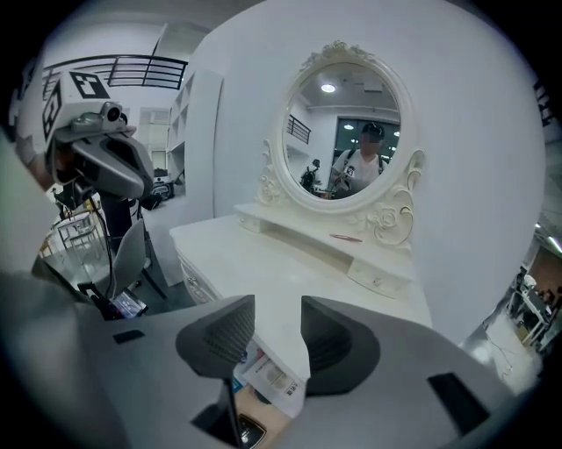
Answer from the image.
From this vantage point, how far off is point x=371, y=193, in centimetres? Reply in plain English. 36.0 cm, roughly.
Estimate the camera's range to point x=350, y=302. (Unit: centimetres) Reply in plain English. Maybe 27.9 cm.
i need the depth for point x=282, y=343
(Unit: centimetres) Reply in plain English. Looks like 18.8 cm.
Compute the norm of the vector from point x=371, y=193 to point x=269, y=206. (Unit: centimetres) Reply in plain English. I get 44.1 cm.
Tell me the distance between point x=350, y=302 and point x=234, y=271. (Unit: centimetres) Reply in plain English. ~31.3 cm
